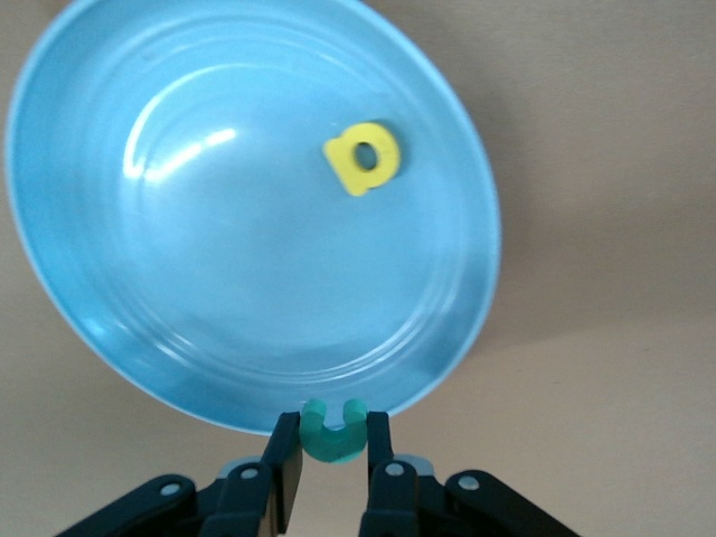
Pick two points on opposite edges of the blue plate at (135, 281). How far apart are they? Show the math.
True size ≈ 19.2 cm
Opposite edges: (15, 217), (498, 217)
Size in pixels = 498 - 15 = 483 px
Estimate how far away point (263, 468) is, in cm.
11.9
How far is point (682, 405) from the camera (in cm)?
20.9
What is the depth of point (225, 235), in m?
0.19
